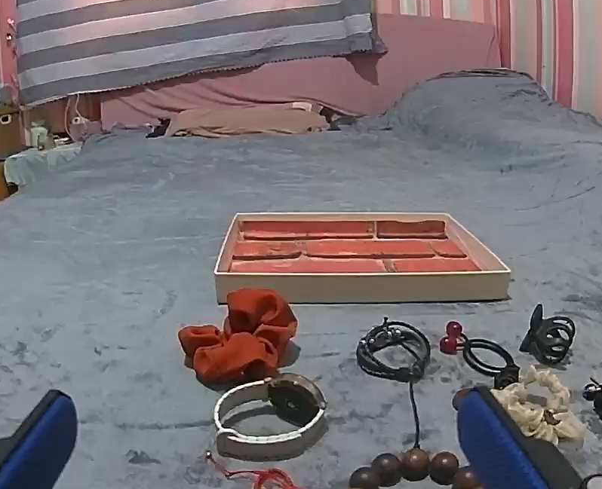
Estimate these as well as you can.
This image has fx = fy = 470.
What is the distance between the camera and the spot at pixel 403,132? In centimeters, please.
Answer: Maybe 172.9 cm.
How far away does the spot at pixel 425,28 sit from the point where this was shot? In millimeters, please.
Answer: Close to 2070 mm.
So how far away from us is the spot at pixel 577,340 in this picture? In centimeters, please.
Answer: 40.7 cm, roughly.
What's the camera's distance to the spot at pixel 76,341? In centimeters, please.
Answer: The depth is 40.9 cm.
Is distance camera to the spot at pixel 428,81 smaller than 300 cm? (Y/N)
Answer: Y
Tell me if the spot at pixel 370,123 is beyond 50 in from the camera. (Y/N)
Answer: Y
